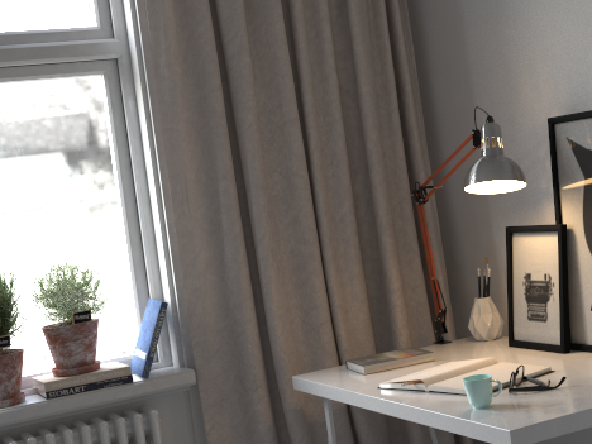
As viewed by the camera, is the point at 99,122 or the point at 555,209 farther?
the point at 99,122

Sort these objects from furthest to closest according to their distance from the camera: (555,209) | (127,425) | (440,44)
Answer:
(440,44) → (127,425) → (555,209)

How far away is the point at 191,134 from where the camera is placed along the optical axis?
3274 millimetres

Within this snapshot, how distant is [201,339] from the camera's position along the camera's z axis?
129 inches

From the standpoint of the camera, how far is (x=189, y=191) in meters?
3.26

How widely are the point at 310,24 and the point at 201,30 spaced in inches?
14.6

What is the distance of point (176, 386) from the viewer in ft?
10.6

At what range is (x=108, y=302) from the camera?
11.1 ft

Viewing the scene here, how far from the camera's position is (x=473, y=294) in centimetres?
351

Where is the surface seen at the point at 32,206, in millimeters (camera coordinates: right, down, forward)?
(-755, -46, 3306)

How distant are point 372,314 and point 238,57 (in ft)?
2.95

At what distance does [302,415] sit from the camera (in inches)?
129

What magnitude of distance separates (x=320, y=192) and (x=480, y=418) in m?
1.21

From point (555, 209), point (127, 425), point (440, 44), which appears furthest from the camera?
point (440, 44)

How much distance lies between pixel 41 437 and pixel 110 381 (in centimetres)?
23

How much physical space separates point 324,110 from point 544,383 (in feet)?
4.11

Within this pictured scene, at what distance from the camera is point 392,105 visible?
3489 millimetres

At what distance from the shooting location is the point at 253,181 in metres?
3.27

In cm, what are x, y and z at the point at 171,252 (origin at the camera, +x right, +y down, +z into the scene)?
(-36, 9, 332)

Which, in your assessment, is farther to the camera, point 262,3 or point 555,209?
point 262,3

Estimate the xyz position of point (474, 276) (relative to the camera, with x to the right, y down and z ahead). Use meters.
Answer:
(0.56, 0.17, 3.48)

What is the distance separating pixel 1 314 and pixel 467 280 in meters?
1.40

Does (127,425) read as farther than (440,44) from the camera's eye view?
No
